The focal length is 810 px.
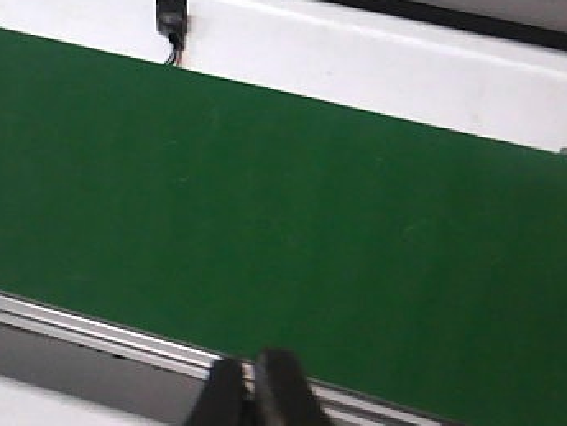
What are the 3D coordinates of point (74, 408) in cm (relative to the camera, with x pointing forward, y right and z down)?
(35.8, -9.3, 8.7)

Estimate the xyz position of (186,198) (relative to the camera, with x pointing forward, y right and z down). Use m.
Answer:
(0.349, -0.042, -0.006)

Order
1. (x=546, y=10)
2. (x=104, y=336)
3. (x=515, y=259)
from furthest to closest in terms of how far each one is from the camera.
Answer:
(x=546, y=10), (x=515, y=259), (x=104, y=336)

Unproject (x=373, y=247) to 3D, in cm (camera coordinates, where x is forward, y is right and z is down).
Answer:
(33.8, 3.7, 1.4)

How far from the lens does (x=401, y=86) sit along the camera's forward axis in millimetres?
507

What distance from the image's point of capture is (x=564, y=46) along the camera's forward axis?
0.54 metres

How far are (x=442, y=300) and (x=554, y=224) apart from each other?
0.07 meters

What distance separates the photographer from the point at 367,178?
1.188 ft

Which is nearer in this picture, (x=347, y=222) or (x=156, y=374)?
(x=156, y=374)

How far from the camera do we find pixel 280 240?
337mm

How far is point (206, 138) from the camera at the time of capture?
371 mm

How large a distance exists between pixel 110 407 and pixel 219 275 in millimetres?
86

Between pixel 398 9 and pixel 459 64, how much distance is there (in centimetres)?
6.8

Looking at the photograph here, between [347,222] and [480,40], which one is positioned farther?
[480,40]

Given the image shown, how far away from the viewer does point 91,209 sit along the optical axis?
0.34 meters

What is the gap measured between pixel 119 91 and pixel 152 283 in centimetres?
11.4

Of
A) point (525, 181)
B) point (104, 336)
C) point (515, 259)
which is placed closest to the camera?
point (104, 336)

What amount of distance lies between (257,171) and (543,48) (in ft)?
0.88

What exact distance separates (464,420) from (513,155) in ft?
0.45

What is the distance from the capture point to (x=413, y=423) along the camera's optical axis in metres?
0.30

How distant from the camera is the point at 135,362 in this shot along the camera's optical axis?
31.8 centimetres

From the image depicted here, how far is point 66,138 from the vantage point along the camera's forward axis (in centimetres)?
36.6

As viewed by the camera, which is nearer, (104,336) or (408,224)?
(104,336)
